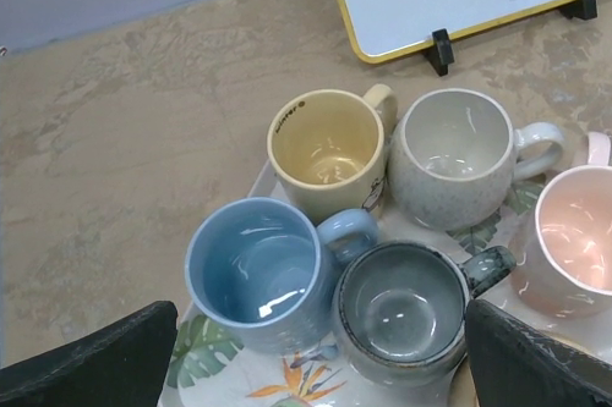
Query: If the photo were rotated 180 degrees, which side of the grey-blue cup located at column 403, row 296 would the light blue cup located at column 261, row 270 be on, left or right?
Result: Right
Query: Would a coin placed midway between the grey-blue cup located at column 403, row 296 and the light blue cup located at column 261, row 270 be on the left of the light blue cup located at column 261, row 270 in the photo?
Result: No
